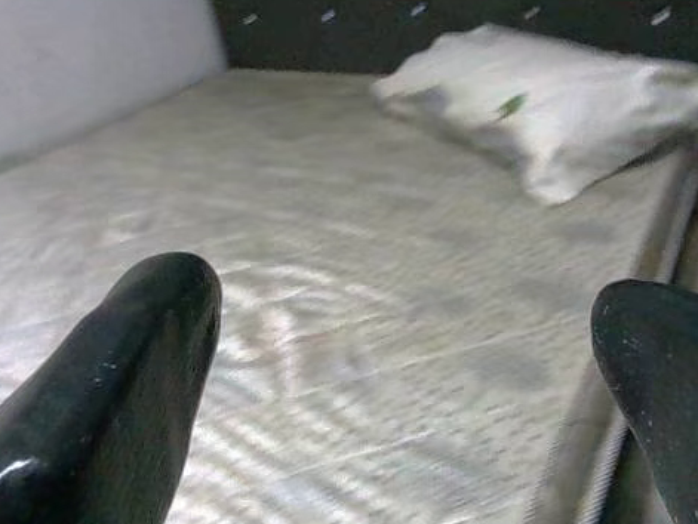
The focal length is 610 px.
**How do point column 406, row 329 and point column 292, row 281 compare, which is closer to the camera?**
point column 406, row 329

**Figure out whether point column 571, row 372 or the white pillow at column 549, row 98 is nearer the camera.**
point column 571, row 372

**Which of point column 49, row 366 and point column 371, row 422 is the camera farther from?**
point column 371, row 422

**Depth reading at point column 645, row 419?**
approx. 8.6 cm

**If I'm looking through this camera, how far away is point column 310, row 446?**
approx. 59.1 cm

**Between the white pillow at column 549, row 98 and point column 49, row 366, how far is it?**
approx. 98.1 cm

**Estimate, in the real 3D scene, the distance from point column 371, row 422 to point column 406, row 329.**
approx. 14.3 cm

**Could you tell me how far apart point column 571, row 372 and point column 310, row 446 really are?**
approx. 28.0 cm

